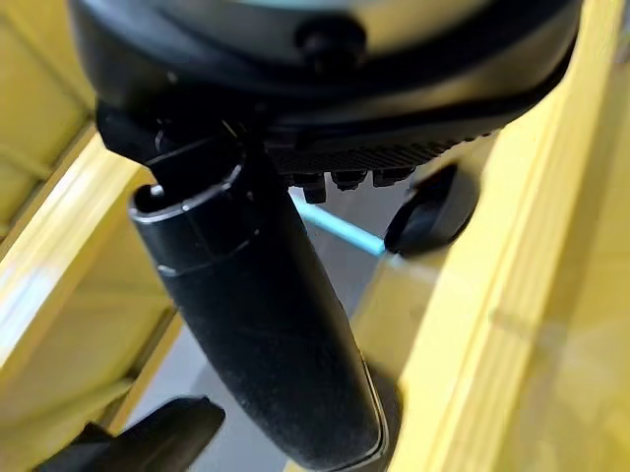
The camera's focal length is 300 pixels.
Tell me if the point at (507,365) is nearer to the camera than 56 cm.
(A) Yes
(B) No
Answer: A
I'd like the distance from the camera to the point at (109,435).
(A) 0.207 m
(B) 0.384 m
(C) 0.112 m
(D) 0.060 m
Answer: A
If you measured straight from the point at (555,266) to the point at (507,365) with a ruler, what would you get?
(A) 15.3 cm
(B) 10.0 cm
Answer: B
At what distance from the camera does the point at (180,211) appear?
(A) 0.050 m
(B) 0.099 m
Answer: A
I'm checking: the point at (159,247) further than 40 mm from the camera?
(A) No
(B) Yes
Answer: B
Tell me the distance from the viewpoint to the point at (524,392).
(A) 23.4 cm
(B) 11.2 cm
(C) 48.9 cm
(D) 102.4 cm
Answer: A
